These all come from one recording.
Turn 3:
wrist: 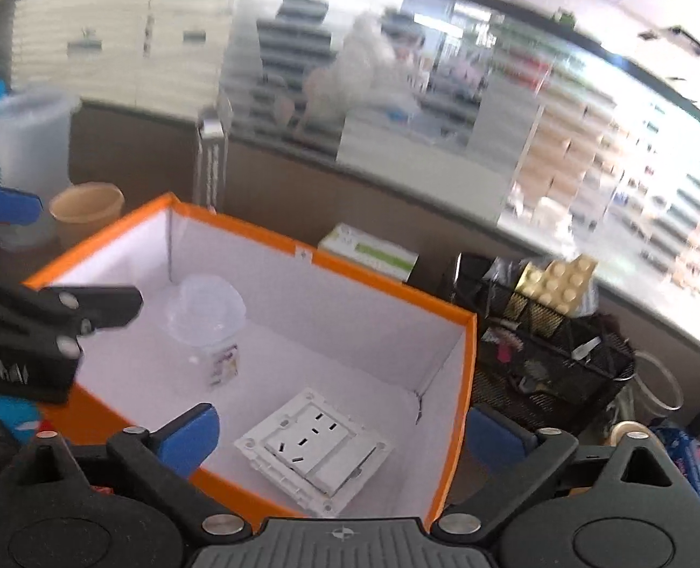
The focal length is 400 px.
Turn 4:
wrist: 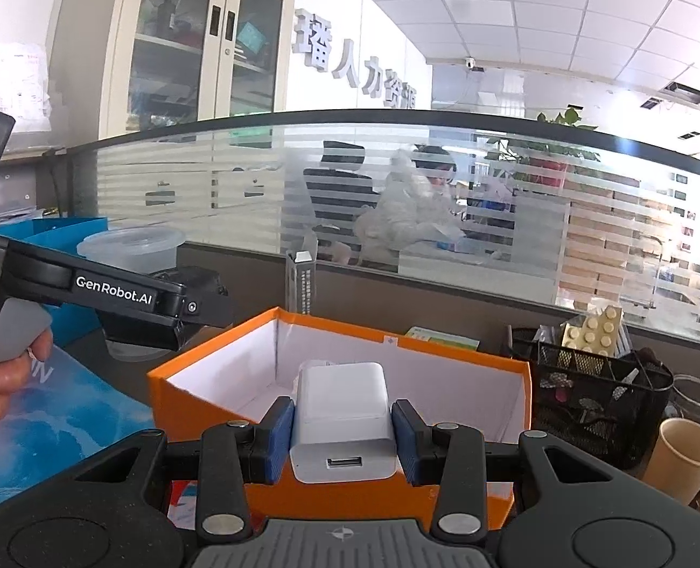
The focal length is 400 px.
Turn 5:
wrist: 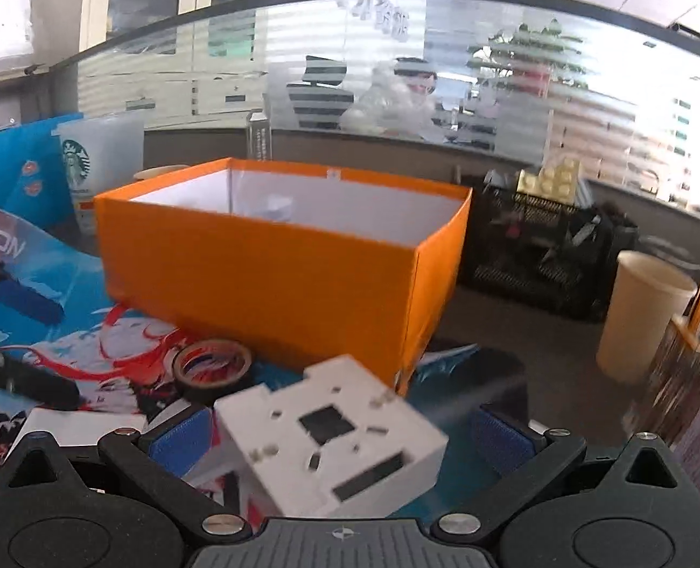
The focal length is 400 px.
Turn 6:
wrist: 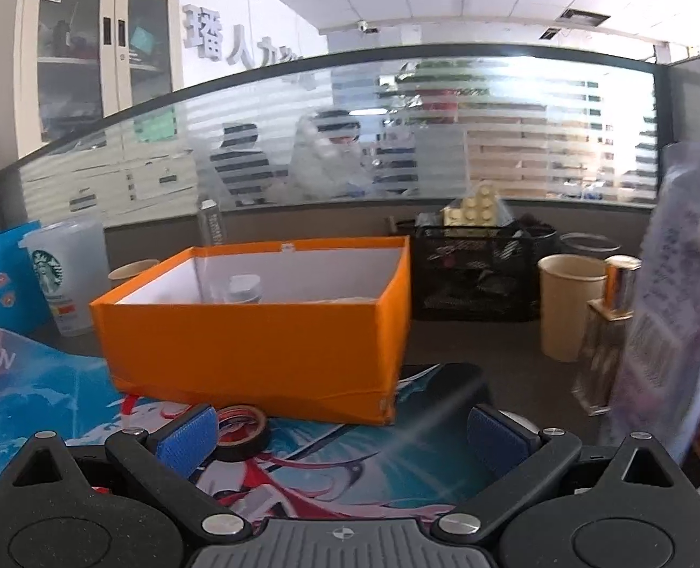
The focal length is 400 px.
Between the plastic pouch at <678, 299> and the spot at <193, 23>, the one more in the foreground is the plastic pouch at <678, 299>.
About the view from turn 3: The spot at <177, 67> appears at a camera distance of 41.1 centimeters.
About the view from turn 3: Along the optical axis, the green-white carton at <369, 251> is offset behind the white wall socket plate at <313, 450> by 15.2 centimeters.
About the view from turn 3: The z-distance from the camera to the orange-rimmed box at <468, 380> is 23.8 centimeters.
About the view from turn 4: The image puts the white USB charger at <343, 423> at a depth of 12.2 centimeters.
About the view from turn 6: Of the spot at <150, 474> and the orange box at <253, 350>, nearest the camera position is the spot at <150, 474>.
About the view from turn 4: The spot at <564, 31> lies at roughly 274.6 centimeters from the camera.
